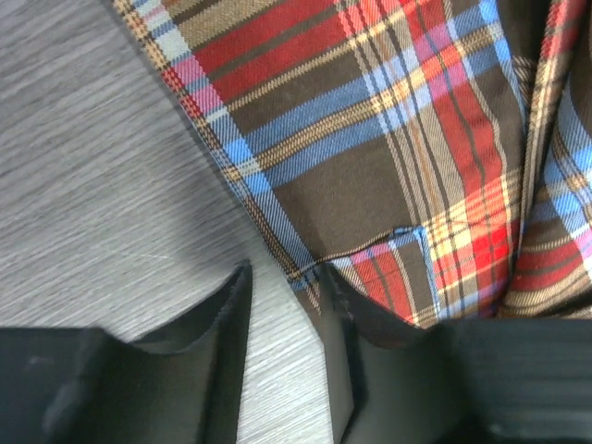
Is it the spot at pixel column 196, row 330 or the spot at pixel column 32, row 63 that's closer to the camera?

the spot at pixel column 196, row 330

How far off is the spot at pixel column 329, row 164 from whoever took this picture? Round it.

13 cm

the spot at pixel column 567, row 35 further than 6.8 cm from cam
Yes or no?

yes

